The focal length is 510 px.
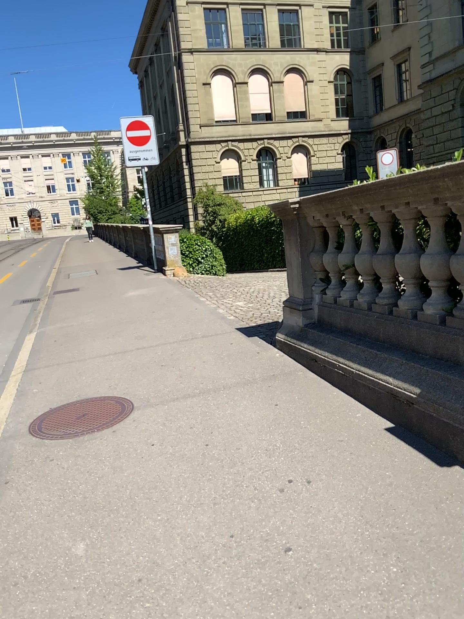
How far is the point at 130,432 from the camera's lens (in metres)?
3.38

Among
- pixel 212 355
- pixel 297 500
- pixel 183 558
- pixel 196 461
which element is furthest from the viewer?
pixel 212 355

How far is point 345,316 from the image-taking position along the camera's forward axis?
3.95 metres

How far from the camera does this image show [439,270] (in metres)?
2.91

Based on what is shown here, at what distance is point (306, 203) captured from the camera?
13.8 ft

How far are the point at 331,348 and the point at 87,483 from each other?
1.98m

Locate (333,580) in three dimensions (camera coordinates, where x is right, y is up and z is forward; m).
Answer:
(0.37, -1.00, 1.88)

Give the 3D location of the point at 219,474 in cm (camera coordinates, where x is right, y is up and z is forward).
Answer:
(-7, -88, 272)

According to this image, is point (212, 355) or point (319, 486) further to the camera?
point (212, 355)

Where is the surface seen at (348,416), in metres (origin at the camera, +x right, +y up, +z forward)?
(0.72, -0.68, 3.23)

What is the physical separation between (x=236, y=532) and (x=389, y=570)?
65cm

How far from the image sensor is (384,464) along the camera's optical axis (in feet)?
8.61

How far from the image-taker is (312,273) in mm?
4473

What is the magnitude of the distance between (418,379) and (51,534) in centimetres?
206

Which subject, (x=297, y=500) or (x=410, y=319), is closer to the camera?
(x=297, y=500)

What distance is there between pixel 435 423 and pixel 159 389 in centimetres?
217

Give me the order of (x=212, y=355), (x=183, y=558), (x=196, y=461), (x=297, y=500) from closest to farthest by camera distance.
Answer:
(x=183, y=558) → (x=297, y=500) → (x=196, y=461) → (x=212, y=355)

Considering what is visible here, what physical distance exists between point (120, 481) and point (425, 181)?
2290mm

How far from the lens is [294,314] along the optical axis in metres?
4.69

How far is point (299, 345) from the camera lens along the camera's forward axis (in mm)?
4285

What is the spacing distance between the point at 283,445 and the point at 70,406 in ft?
5.77

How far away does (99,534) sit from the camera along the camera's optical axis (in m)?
2.31
